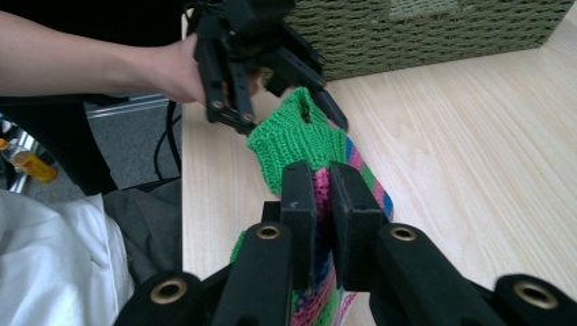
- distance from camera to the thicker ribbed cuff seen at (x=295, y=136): 4 inches
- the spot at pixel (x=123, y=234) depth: 15 inches
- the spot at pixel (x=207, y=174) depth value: 12 inches
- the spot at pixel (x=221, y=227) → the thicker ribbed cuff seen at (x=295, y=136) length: 8 inches
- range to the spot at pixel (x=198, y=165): 13 inches
